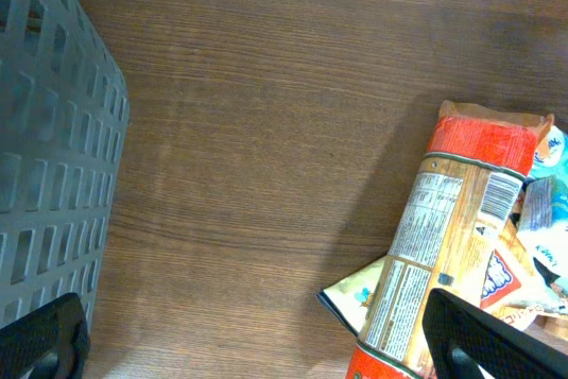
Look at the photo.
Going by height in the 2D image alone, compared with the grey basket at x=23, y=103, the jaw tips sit lower.
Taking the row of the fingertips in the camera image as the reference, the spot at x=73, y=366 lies below it.
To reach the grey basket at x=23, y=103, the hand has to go left.
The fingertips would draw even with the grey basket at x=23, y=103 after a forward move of 9.3 cm.
